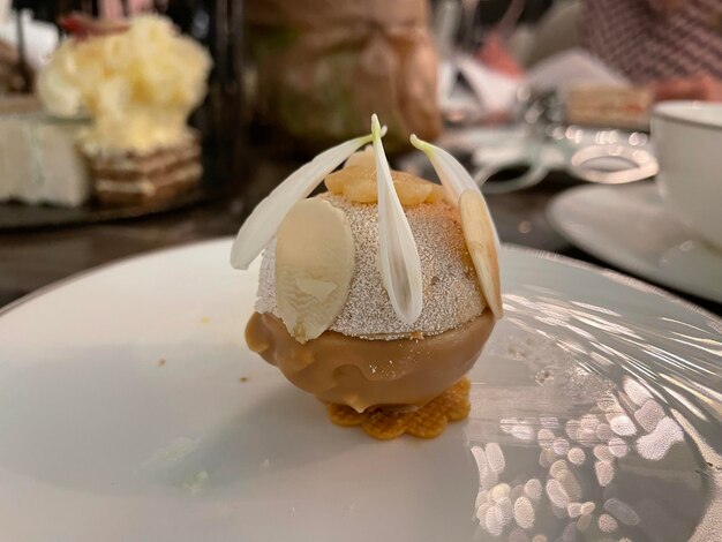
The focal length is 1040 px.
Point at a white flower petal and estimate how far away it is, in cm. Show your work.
Position in the image: (395, 242)
Opposite edges: (374, 115), (411, 323)
Apparent size = sqrt((411 - 374)^2 + (323 - 115)^2) = 211 px
True size: about 3.4 cm
Depth = focal length * true size / apparent size = 1040 * 3.4 / 211 = 16.8 cm
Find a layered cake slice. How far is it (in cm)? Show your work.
Position in the image: (130, 105)
Opposite edges: (105, 24), (160, 200)
Apparent size = sqrt((160 - 105)^2 + (200 - 24)^2) = 184 px
True size: about 5.2 cm
Depth = focal length * true size / apparent size = 1040 * 5.2 / 184 = 29.4 cm
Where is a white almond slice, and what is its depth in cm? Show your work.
Position in the image: (313, 266)
Opposite edges: (305, 341), (318, 198)
Apparent size = sqrt((318 - 305)^2 + (341 - 198)^2) = 144 px
True size: about 2.4 cm
Depth = focal length * true size / apparent size = 1040 * 2.4 / 144 = 17.3 cm
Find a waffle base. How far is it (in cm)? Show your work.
Position in the image: (407, 420)
Opposite edges: (331, 421), (469, 407)
Apparent size = sqrt((469 - 331)^2 + (421 - 407)^2) = 139 px
True size: about 2.4 cm
Depth = focal length * true size / apparent size = 1040 * 2.4 / 139 = 18.0 cm
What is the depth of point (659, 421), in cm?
17.1
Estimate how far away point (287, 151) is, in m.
0.376
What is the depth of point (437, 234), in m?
0.178
